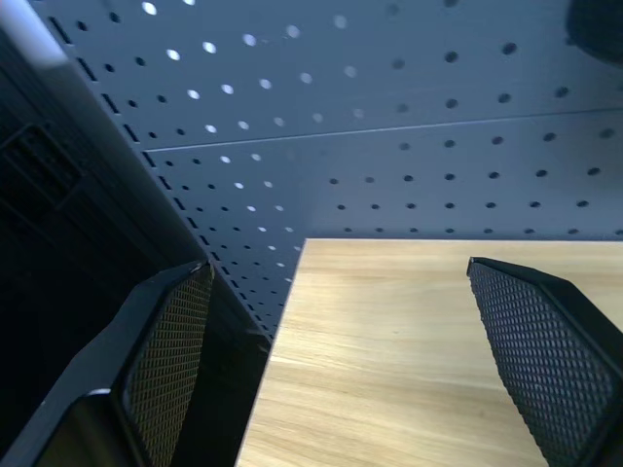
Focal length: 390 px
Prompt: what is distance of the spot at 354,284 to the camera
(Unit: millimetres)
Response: 278 mm

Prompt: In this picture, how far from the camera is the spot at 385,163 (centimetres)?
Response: 24.4 cm

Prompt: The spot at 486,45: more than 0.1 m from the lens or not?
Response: Yes

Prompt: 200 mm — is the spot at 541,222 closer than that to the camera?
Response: No

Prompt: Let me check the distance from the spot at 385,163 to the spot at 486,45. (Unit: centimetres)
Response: 8.7 cm

